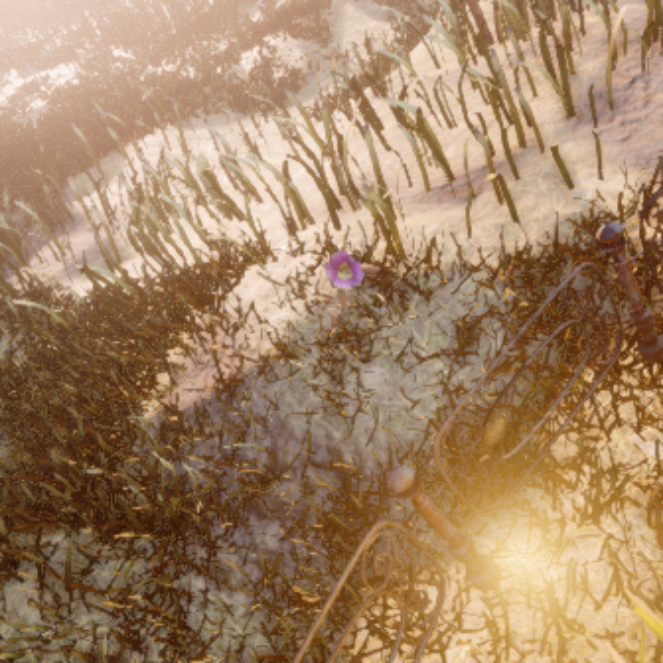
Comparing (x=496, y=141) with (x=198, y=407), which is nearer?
(x=198, y=407)

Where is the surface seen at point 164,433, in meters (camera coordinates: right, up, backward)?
(-1.48, -0.96, -6.03)

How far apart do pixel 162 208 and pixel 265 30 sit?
7326 mm

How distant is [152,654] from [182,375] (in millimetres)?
2576

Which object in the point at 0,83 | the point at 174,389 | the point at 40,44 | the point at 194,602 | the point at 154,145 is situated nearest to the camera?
the point at 194,602

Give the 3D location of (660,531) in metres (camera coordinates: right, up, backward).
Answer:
(1.90, -1.16, -3.34)

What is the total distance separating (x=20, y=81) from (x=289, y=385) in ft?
88.6

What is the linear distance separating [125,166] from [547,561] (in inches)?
503

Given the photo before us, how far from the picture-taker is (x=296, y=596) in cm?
462

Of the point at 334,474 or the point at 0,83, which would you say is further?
the point at 0,83

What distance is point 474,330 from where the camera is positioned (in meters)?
5.13

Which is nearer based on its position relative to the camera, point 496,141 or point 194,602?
point 194,602

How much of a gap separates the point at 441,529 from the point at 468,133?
5942mm

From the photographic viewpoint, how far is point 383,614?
4.13 m

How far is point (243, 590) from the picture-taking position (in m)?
4.72

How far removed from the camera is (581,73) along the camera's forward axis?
744cm

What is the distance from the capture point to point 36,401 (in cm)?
832

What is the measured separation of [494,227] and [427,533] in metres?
3.10

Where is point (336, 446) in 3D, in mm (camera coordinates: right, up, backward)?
(70, -997, -5372)

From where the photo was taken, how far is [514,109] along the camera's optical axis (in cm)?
670

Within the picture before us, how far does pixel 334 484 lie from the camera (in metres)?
5.21

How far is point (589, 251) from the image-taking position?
536 cm

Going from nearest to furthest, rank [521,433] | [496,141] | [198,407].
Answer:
[521,433] < [198,407] < [496,141]
